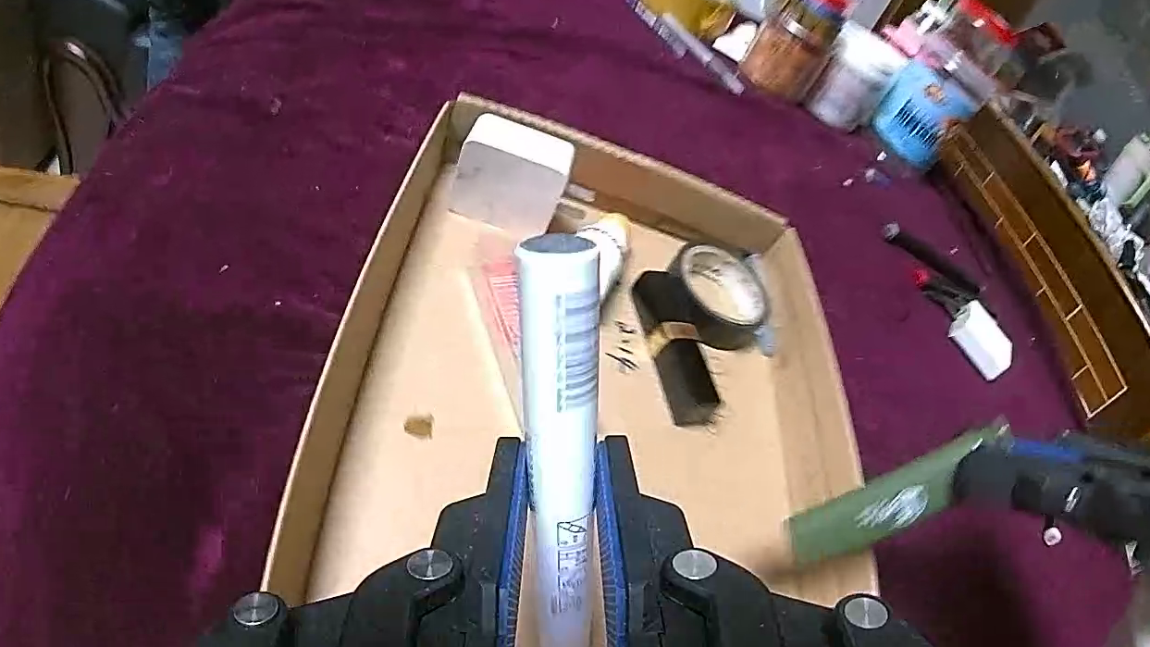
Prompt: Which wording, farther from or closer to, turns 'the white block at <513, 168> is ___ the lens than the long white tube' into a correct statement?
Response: farther from

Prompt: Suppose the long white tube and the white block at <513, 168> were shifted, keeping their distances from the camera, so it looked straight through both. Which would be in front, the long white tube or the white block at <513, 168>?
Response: the long white tube

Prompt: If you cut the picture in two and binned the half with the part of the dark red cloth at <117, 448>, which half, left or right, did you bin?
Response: left

